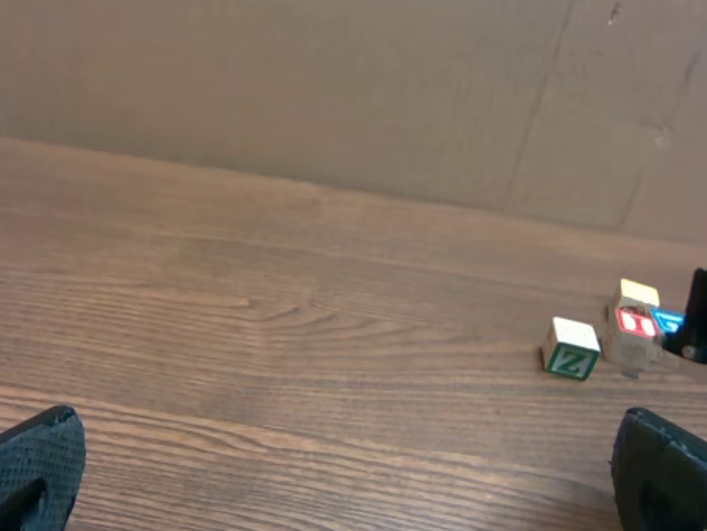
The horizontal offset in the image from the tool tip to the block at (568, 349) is 16cm right.
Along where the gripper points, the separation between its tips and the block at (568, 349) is 23cm.
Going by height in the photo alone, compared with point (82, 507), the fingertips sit higher.
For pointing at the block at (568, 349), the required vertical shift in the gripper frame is down.
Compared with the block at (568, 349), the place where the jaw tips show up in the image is lower.
